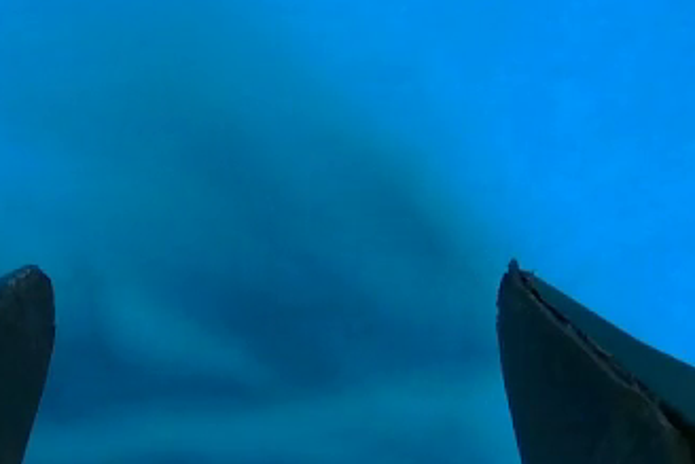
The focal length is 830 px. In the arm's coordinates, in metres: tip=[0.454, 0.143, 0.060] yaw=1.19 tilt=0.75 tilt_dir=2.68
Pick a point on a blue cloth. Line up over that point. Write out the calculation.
Blue cloth: pixel (259, 5)
Spot straight below the gripper: (268, 246)
Error right in the picture: about -0.003 m
Error up in the picture: about 0.053 m
Picture right, in the arm's axes = (cos(yaw), sin(yaw)) = (cos(1.19), sin(1.19)) = (0.372, 0.928)
Picture up, in the arm's axes = (-sin(yaw), cos(yaw)) = (-0.928, 0.372)
Move = error right * picture right + error up * picture up = -0.003 * (0.372, 0.928) + 0.053 * (-0.928, 0.372) = (-0.050, 0.017) m
Goal = tip + move = (0.454, 0.143) + (-0.050, 0.017) = (0.404, 0.160) m
Distance to move = sqrt((-0.050)^2 + 0.017^2) = 0.053 m
Lined up before the move (within 0.02 m)? 0.053 >= 0.02, so no
